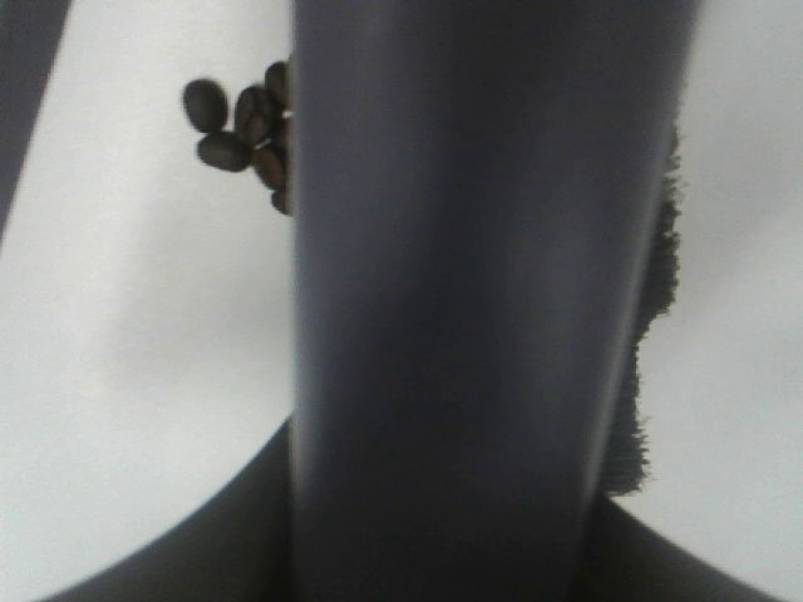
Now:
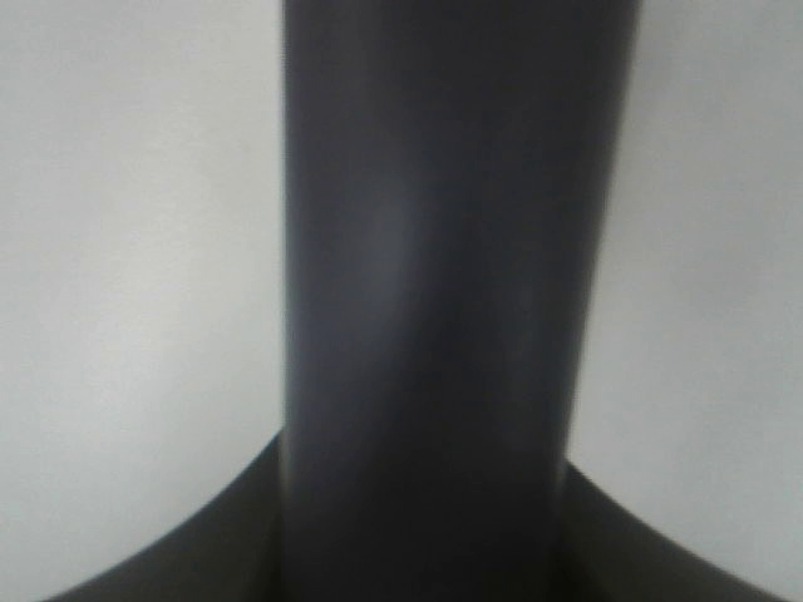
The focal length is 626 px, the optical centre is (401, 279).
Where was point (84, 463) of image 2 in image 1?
out of view
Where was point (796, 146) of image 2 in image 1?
out of view
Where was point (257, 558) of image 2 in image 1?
on the gripper
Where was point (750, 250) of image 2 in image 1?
out of view
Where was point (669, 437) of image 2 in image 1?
out of view
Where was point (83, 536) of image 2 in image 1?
out of view
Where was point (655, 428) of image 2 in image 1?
out of view
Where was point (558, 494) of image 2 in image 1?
on the gripper
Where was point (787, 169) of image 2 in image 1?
out of view
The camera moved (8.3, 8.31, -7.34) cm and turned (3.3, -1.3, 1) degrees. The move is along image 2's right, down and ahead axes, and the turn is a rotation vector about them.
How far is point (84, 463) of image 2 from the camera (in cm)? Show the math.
Same point in image 1: out of view, so can't triangulate
Depth ~ 25.2 cm
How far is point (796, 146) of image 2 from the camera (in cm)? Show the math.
Same point in image 1: out of view, so can't triangulate
Depth ~ 22.5 cm
